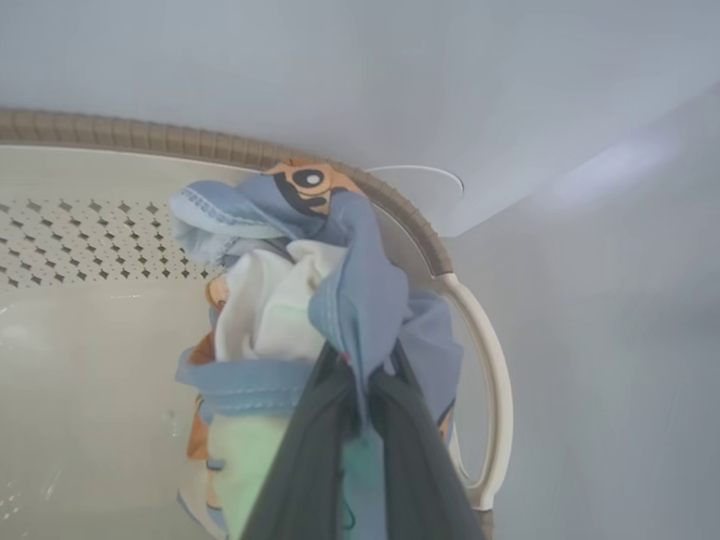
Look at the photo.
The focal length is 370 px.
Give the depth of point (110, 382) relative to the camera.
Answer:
About 27.9 cm.
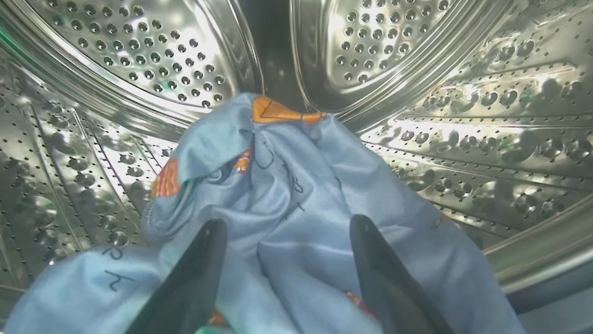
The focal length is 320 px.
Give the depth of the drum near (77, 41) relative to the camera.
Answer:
About 31.5 cm.
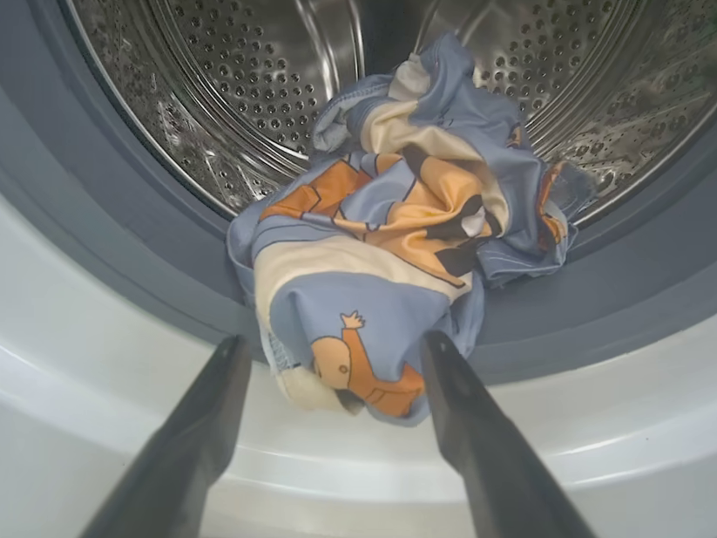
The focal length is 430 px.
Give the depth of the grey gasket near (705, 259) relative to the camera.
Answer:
About 16.8 cm.
